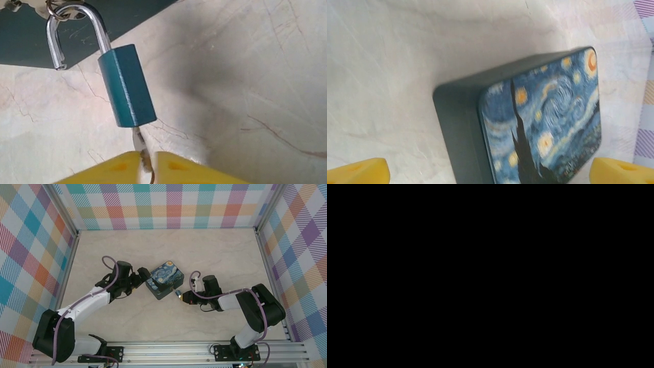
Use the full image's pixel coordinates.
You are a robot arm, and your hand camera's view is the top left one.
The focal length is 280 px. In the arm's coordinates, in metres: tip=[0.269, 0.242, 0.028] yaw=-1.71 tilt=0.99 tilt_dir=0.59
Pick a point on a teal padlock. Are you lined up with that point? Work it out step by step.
Teal padlock: at (127, 87)
Going straight down, the gripper lands at: (184, 160)
Gap right in the image ≈ 0.003 m
Gap up in the image ≈ 0.025 m
Image right, in the arm's axes = (cos(yaw), sin(yaw)) = (cos(-1.71), sin(-1.71)) = (-0.139, -0.990)
Image up, in the arm's axes = (-sin(yaw), cos(yaw)) = (0.990, -0.139)
Move = gap right × image right + gap up × image up = 0.003 × (-0.139, -0.990) + 0.025 × (0.990, -0.139) = (0.024, -0.006) m
Target = tip + move = (0.269, 0.242) + (0.024, -0.006) = (0.293, 0.236) m
Distance to move = √(0.024² + (-0.006)²) = 0.025 m
Lined up (within 0.02 m)? 0.025 ≥ 0.02, so no
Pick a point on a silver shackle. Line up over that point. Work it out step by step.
Silver shackle: at (103, 40)
Going straight down, the gripper lands at: (184, 160)
Gap right in the image ≈ -0.006 m
Gap up in the image ≈ 0.042 m
Image right, in the arm's axes = (cos(yaw), sin(yaw)) = (cos(-1.71), sin(-1.71)) = (-0.139, -0.990)
Image up, in the arm's axes = (-sin(yaw), cos(yaw)) = (0.990, -0.139)
Move = gap right × image right + gap up × image up = -0.006 × (-0.139, -0.990) + 0.042 × (0.990, -0.139) = (0.042, 0.000) m
Target = tip + move = (0.269, 0.242) + (0.042, 0.000) = (0.311, 0.242) m
Distance to move = √(0.042² + 0.000²) = 0.042 m
Lined up already (within 0.02 m)? 0.042 ≥ 0.02, so no
